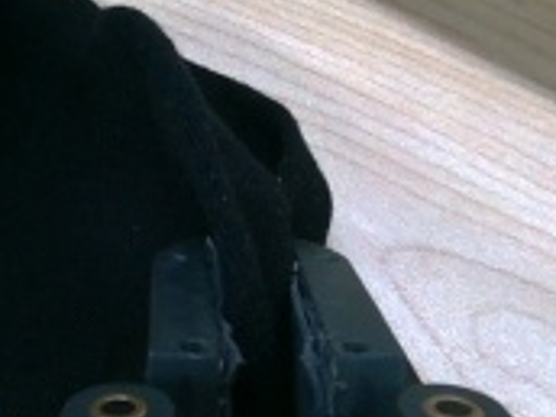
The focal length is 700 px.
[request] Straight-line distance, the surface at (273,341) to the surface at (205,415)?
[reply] 1.7cm
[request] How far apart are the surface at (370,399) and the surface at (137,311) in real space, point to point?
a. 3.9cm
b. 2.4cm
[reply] a.
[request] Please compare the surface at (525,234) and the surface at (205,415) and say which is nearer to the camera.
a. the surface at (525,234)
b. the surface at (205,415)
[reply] b.
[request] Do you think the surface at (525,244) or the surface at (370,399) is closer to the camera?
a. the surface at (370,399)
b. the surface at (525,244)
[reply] a.
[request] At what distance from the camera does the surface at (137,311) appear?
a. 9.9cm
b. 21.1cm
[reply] a.
